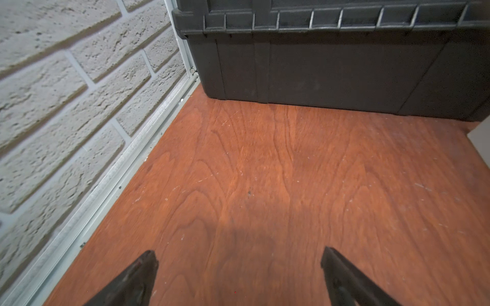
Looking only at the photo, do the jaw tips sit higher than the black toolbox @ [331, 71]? Nope.
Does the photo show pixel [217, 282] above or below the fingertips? Below.
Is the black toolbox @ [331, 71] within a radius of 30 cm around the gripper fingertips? Yep.
